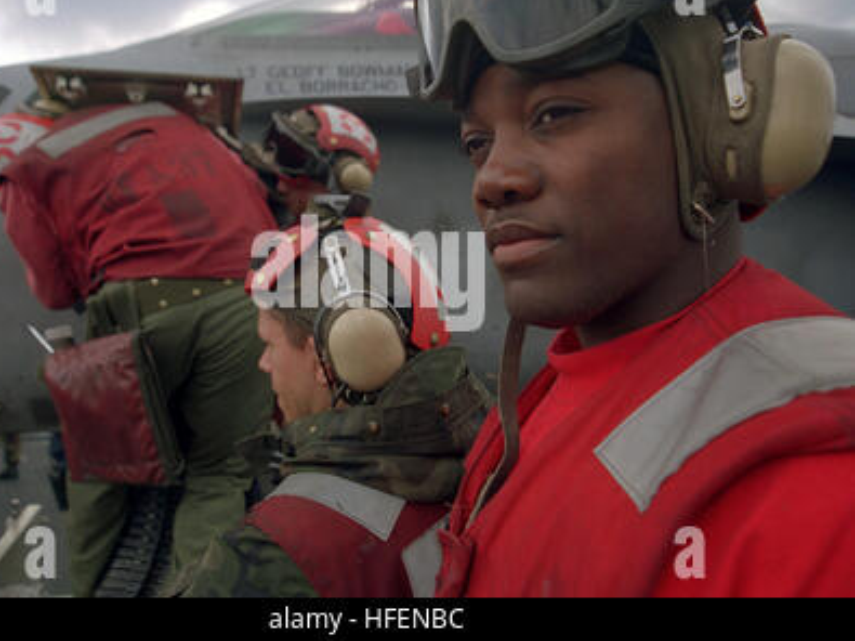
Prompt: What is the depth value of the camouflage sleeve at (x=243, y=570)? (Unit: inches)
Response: 35.5 inches

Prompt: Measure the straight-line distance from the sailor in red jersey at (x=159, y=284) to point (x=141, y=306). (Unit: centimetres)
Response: 5.4 centimetres

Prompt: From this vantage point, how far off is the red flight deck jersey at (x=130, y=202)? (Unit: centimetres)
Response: 176.2 centimetres

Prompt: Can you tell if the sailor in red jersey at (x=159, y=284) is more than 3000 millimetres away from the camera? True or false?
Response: False

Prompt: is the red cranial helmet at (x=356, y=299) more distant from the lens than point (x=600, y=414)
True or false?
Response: True

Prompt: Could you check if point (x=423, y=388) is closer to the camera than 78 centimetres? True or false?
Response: False

